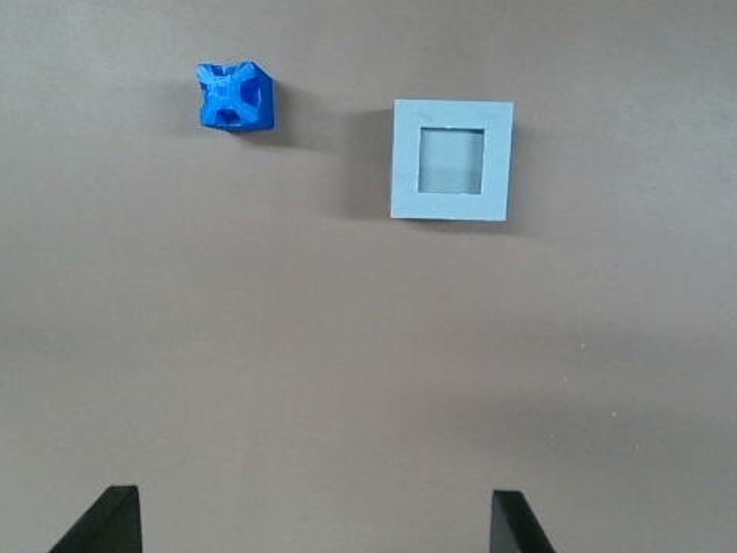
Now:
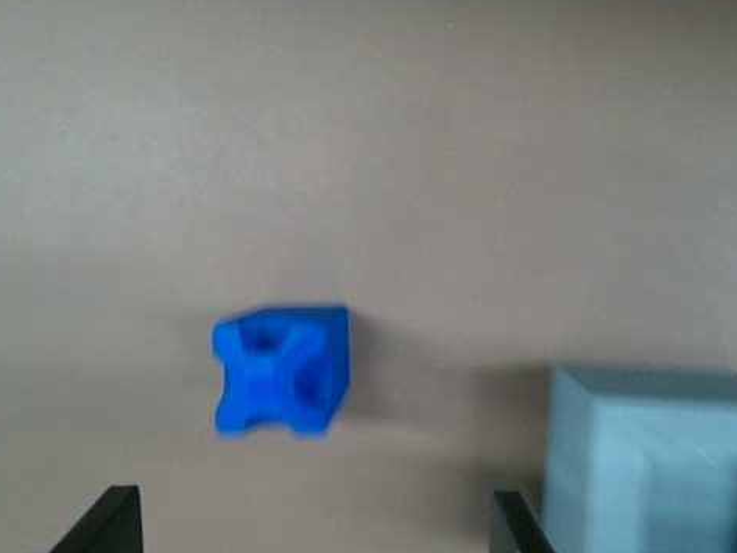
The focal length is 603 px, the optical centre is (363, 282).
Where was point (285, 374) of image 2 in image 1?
[235, 87]
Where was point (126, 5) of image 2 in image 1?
out of view
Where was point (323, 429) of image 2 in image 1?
[256, 119]
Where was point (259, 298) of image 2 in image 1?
hidden
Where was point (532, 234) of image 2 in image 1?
[379, 30]
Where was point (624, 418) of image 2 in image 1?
[408, 108]
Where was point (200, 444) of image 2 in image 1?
[186, 164]
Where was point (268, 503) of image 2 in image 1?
[229, 198]
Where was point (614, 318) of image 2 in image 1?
[427, 80]
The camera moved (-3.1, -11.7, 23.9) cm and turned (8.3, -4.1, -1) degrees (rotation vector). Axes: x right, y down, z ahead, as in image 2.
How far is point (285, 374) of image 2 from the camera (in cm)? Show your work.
Match in image 1: (235, 87)
Lens distortion: small
With the camera's turn undone = (235, 87) rotated by (-8.3, 4.1, 1) degrees = (286, 180)
Disparity in y = 180 - 374 = -194 px
Pixels from centre = 180 - 282 = -102 px
Depth = (focal length * move down - pixels from centre * move ahead) / disparity = (603 * (-11.7) - (-102) * 23.9) / (-194) = (-7055.1 - (-2437.8)) / (-194) = -4617.3 / (-194) = 23.8 cm
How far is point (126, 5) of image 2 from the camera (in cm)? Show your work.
Match in image 1: out of view, so can't triangulate
Depth ~ 31.5 cm
